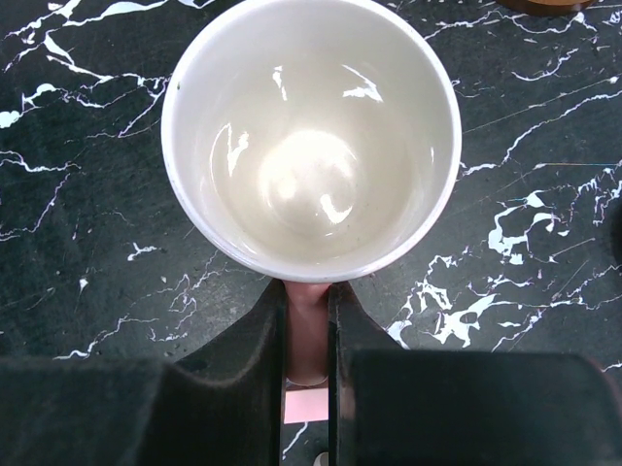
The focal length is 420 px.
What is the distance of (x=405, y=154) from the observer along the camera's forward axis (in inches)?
5.19

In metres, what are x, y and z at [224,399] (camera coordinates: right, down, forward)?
(-0.010, 0.019, 0.048)

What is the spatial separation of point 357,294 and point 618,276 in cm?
14.6

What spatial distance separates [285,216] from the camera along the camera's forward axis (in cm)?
14.8

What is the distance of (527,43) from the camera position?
0.228m

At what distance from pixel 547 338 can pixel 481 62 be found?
157 mm

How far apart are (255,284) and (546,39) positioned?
0.694ft

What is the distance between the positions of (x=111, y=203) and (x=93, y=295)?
50mm

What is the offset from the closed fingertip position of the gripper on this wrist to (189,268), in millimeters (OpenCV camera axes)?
(-65, 0, 79)

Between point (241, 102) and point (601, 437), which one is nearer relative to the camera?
point (601, 437)

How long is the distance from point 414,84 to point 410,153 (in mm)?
20

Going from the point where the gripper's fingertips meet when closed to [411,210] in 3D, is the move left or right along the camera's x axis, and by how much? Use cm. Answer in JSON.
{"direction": "right", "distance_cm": 3.0}

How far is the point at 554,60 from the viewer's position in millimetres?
228

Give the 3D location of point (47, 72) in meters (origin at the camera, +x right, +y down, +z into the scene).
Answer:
(-0.142, -0.087, 0.234)

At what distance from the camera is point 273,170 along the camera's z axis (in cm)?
14.8

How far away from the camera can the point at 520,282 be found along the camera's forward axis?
22.4 cm

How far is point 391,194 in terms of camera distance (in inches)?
5.35

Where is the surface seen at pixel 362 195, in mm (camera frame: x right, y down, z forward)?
(18, -13, 145)

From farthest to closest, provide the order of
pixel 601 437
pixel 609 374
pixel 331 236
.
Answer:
pixel 609 374, pixel 331 236, pixel 601 437

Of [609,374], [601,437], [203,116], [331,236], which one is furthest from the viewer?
[609,374]

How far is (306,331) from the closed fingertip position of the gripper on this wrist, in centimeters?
2.5

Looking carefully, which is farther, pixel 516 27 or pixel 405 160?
pixel 516 27

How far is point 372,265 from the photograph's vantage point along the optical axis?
0.113 metres

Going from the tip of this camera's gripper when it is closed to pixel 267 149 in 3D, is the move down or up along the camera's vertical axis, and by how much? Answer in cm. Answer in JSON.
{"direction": "up", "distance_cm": 4.8}

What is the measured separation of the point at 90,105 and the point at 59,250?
8.0 centimetres

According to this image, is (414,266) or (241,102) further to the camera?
(414,266)

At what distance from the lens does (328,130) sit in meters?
0.147
